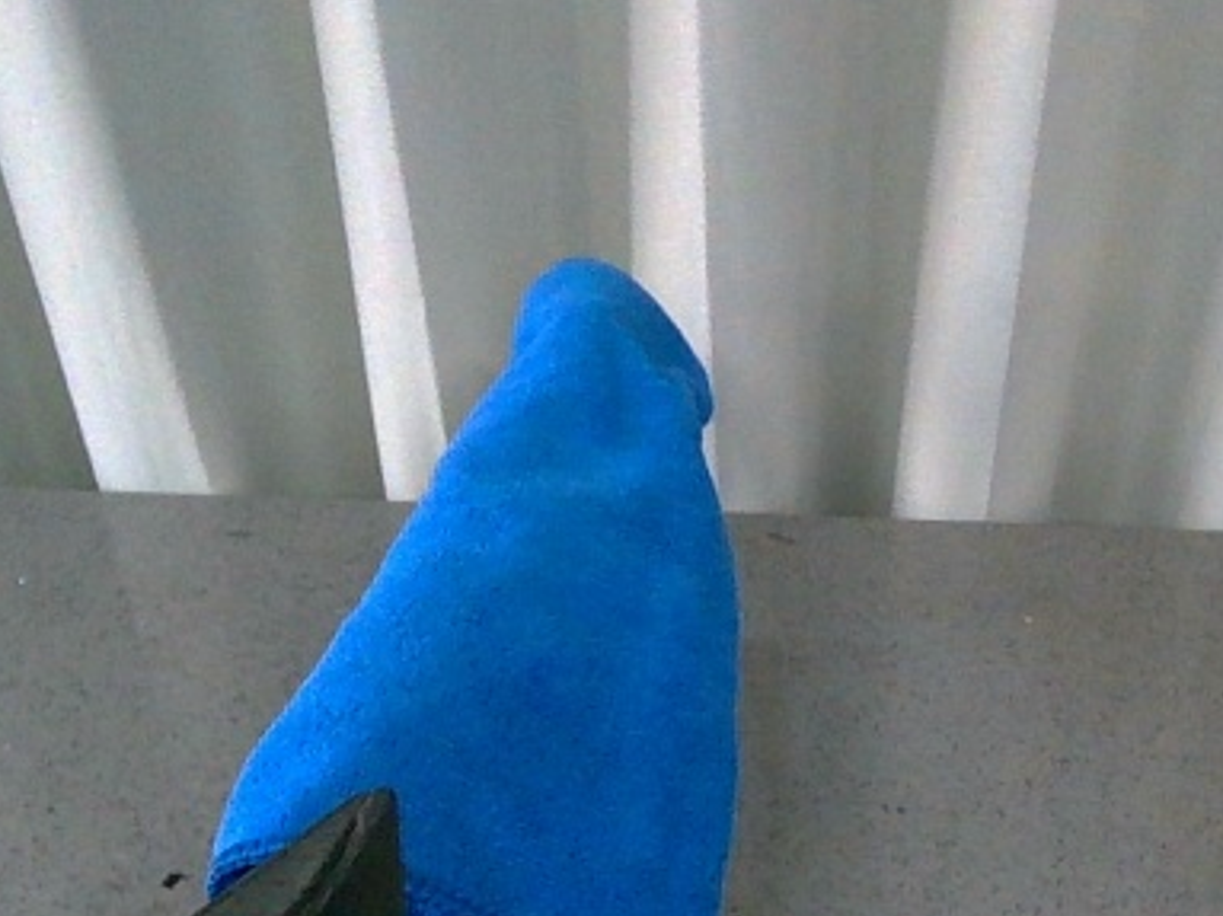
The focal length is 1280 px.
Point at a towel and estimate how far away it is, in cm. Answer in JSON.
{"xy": [528, 678], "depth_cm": 31.9}
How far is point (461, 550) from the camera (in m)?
0.349
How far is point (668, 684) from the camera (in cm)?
35.2
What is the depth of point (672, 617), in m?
0.371
